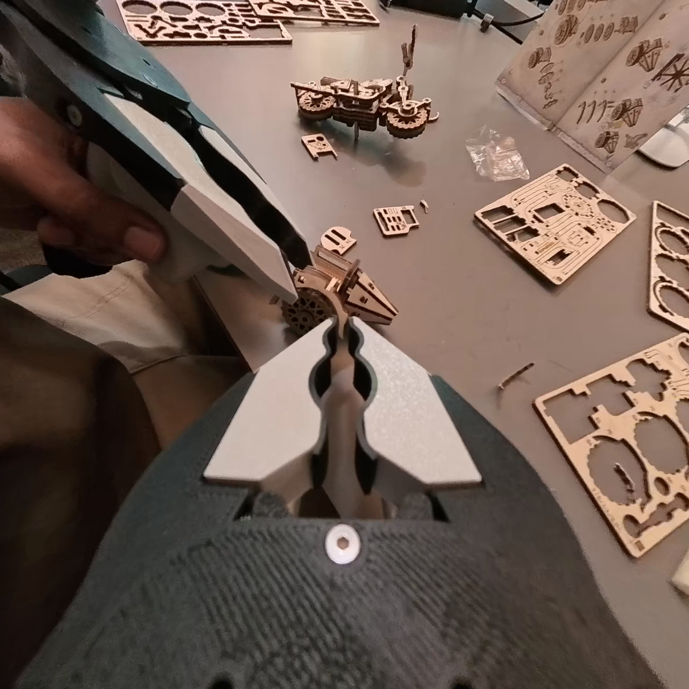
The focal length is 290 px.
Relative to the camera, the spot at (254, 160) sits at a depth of 24.2 centimeters.
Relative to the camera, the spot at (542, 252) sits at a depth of 24.0 centimeters.
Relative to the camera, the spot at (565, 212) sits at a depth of 27.1 centimeters.
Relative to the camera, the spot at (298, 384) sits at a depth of 9.0 centimeters.
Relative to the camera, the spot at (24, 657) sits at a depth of 9.9 centimeters.
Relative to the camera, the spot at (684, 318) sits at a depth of 23.6 centimeters.
